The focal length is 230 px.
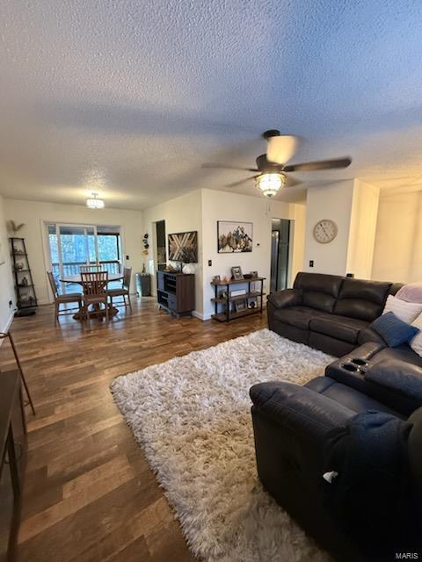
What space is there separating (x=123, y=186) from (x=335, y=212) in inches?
145

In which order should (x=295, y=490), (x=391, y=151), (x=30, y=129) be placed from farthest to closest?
(x=391, y=151)
(x=30, y=129)
(x=295, y=490)

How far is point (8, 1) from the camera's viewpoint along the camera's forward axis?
988 mm

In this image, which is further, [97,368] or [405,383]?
[97,368]

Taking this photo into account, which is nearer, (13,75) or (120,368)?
(13,75)

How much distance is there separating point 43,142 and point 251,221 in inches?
145

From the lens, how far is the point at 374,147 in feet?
8.28

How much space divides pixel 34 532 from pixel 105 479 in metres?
0.36

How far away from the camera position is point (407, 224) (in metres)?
4.59

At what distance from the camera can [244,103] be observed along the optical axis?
1.71 metres

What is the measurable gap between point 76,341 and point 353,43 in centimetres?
419

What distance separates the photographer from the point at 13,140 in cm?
224

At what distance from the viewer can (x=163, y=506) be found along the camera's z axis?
131 cm

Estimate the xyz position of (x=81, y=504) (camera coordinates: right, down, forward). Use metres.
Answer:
(-0.73, 1.26, 1.31)

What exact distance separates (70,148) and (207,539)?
3.33 meters

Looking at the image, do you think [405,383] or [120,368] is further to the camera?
[120,368]

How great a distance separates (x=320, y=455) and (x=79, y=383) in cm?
241

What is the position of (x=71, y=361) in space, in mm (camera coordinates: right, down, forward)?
(-1739, 1004, 2908)

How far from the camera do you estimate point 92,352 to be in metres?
3.14

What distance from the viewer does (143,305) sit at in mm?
5641

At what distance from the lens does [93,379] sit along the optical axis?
252 cm

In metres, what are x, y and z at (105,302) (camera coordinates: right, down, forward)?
(-1.99, 0.41, 4.41)

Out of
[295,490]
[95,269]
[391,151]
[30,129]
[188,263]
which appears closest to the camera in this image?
[295,490]
